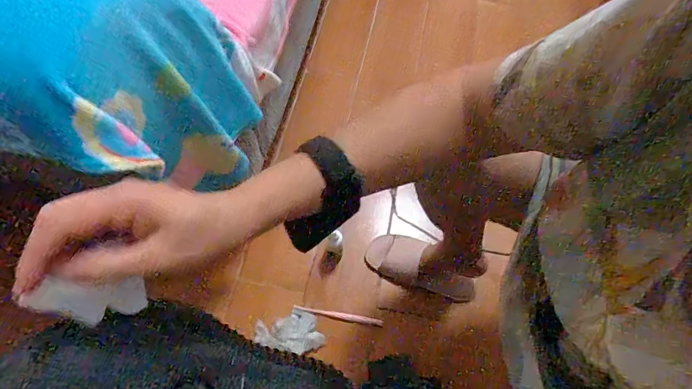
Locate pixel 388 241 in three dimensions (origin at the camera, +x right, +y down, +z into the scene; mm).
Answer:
(96, 107, 914)

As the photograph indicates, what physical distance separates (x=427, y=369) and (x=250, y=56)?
66.5 cm

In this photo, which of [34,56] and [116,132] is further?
[34,56]

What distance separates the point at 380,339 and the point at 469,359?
0.569 feet

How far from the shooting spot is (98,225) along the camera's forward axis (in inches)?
9.03

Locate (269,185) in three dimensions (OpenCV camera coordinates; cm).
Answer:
(-6.0, -0.7, 31.0)

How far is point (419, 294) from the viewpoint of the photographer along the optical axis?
2.861ft

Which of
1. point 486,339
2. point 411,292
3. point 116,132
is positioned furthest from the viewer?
point 411,292

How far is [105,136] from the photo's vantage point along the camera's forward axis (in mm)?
382

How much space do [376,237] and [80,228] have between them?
73.5 cm

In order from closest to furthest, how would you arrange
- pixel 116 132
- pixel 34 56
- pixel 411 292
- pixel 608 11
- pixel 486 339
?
pixel 608 11, pixel 116 132, pixel 34 56, pixel 486 339, pixel 411 292

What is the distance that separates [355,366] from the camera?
30.51 inches

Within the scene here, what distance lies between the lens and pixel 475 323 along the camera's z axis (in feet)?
2.645

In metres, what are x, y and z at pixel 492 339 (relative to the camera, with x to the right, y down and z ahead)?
(0.284, 0.281, 0.774)

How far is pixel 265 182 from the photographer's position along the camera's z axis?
0.310 m

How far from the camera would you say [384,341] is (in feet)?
2.649

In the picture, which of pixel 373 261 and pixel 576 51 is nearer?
pixel 576 51

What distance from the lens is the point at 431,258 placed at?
87.4 centimetres

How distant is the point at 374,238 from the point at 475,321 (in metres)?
0.274

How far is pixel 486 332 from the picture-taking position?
0.783 meters

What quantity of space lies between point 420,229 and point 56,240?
2.440 feet

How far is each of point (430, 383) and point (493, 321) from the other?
0.176 meters
